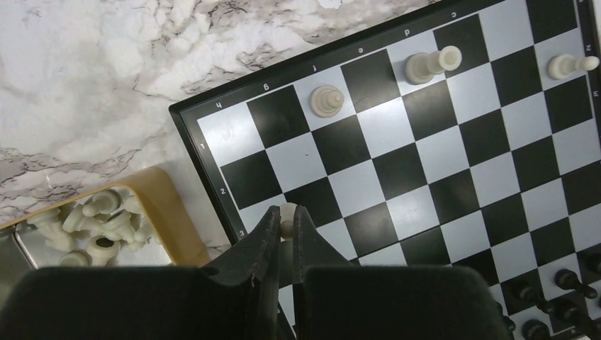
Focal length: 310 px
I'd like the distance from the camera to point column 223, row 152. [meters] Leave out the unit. 0.198
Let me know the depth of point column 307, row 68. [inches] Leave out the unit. 7.6
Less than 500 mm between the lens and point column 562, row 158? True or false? True
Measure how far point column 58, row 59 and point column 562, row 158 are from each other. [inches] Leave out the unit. 13.7
